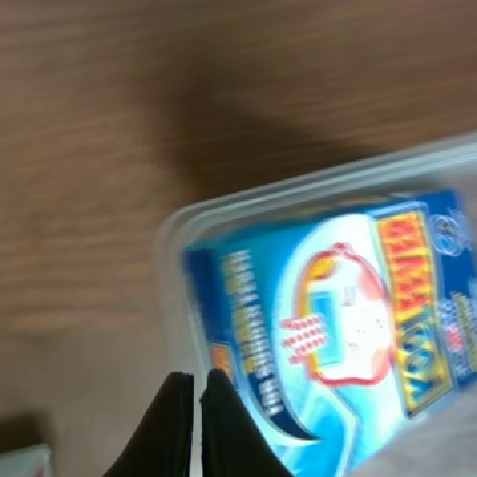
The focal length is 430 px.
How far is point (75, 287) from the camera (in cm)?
27.9
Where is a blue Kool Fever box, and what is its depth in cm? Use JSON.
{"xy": [339, 292], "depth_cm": 18.4}
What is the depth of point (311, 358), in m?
0.174
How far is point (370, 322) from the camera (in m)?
0.189
